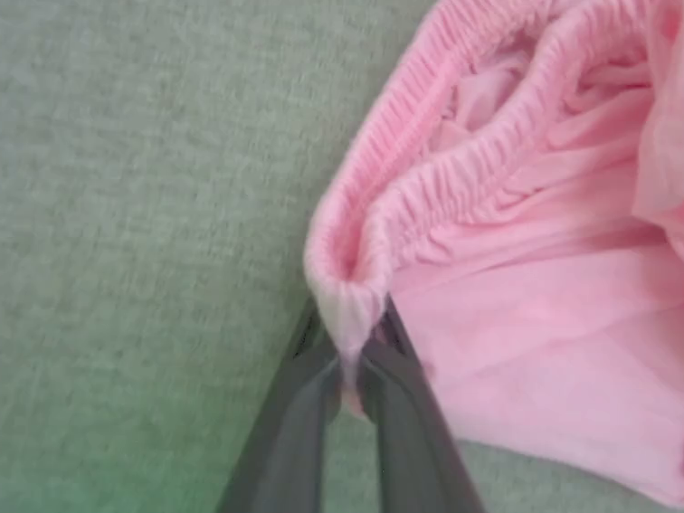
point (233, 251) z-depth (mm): 106
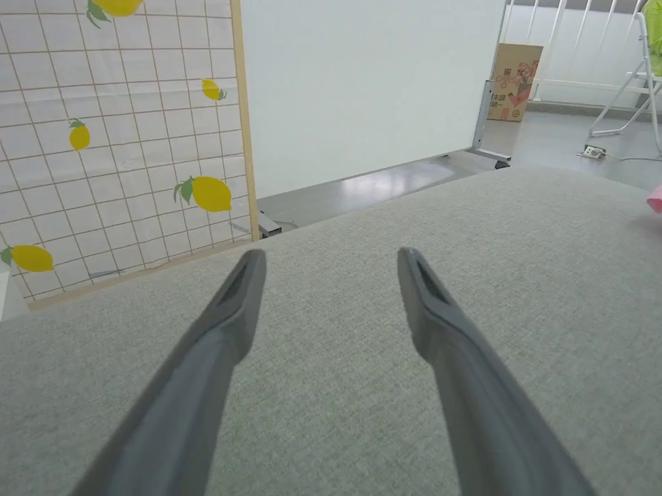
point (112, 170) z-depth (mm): 584
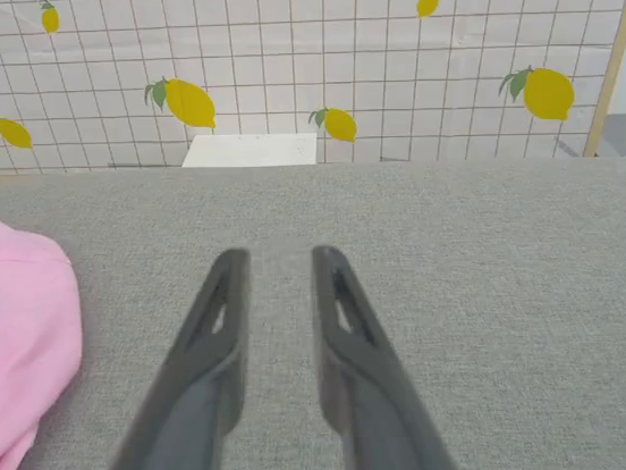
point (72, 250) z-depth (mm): 374
